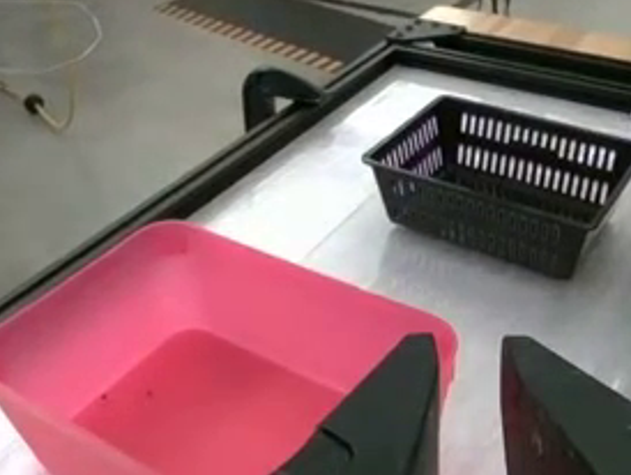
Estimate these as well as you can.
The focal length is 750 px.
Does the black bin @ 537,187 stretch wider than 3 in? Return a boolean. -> true
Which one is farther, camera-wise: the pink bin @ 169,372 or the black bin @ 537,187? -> the black bin
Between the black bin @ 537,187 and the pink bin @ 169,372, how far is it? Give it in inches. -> about 10.9 in
